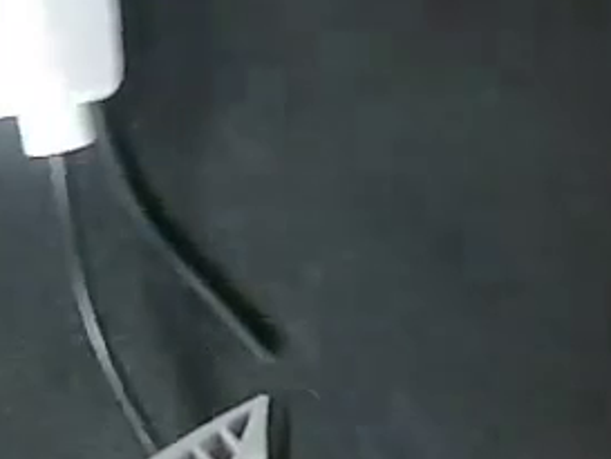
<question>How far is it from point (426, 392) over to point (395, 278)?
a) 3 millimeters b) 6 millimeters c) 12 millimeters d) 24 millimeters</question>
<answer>d)</answer>
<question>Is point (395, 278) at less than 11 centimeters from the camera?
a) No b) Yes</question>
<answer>a)</answer>
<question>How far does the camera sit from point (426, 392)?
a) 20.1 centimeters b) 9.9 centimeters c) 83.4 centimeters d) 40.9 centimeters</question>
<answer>a)</answer>
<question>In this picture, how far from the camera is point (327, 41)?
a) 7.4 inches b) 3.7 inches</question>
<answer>a)</answer>
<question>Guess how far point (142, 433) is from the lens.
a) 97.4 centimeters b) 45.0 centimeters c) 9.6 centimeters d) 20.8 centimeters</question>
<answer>d)</answer>
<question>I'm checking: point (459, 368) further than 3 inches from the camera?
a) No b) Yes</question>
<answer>b)</answer>
